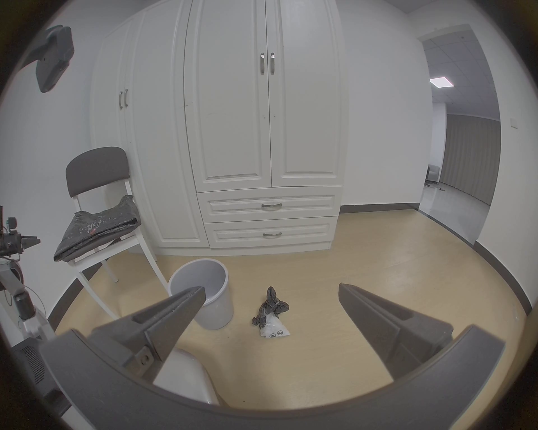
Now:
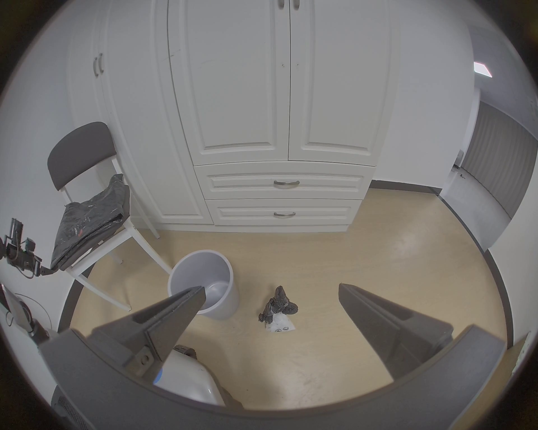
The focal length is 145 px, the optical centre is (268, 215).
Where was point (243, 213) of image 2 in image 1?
[236, 235]
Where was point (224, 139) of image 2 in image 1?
[222, 171]
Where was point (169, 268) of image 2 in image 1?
[166, 281]
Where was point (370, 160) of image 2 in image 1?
[337, 181]
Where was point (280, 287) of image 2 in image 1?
[270, 287]
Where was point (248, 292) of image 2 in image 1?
[242, 305]
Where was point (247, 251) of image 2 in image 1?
[240, 270]
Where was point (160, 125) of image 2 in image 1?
[172, 158]
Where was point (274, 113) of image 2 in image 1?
[259, 151]
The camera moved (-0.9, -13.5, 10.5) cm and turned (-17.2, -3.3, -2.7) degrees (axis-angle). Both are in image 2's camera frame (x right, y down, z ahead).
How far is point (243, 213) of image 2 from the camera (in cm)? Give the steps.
In image 1: (236, 235)
Lens distortion: small
Corrected for the turn = (236, 235) rotated by (17.2, 3.3, 2.7) degrees = (245, 190)
Parallax in y = 190 − 213 = -23 px
Pixels from centre = 190 − 215 = -25 px
Depth = (focal length × move down − pixels from centre × move ahead) ÷ parallax = (145 × (-13.5) − (-25) × 10.5) ÷ (-23) = (-1957.5 − (-262.5)) ÷ (-23) = -1695 ÷ (-23) = 73.7 cm
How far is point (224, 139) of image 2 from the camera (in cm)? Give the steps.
In image 1: (222, 171)
Lens distortion: too large to triangulate
Estimated depth ≈ 49.1 cm
